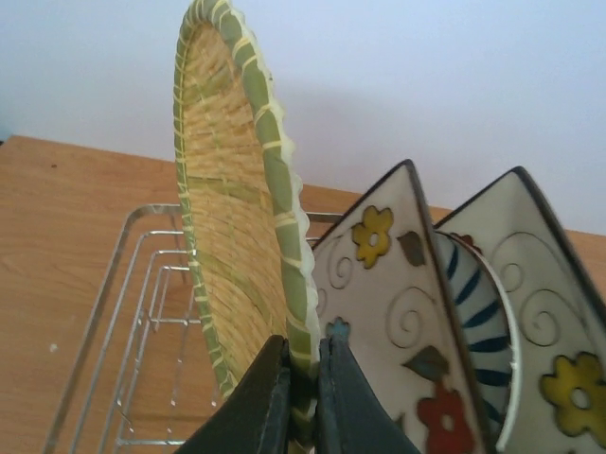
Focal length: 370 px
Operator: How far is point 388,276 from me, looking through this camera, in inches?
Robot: around 10.3 inches
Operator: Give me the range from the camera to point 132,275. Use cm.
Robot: around 42.6 centimeters
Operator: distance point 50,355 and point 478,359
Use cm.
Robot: around 38.7 centimeters
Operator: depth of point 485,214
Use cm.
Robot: around 29.1 centimeters
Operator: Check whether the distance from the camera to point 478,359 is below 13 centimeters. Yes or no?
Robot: no
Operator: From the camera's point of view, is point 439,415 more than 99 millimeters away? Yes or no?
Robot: yes
